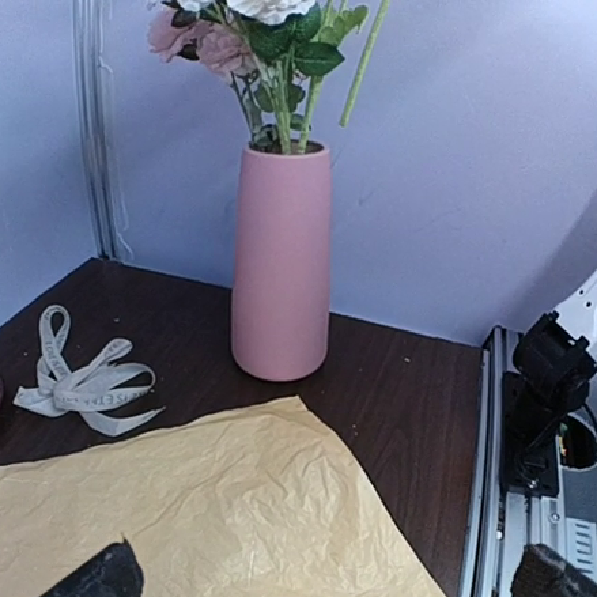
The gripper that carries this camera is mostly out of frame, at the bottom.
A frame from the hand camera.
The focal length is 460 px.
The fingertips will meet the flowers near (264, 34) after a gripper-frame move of 1.9 in left, 6.9 in up and 11.6 in forward.
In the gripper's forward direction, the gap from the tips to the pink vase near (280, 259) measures 15.2 in.
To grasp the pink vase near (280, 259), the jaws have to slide left.
